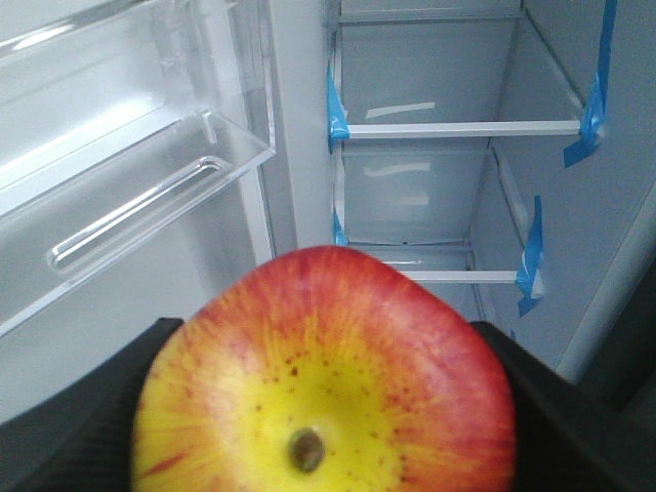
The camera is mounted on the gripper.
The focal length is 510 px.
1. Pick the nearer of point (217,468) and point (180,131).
Point (217,468).
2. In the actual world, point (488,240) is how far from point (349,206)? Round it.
12 inches.
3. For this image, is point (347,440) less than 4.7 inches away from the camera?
Yes.
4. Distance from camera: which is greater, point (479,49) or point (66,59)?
Point (479,49).
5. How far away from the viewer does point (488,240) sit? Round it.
40 inches.
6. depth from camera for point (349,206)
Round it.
44 inches.
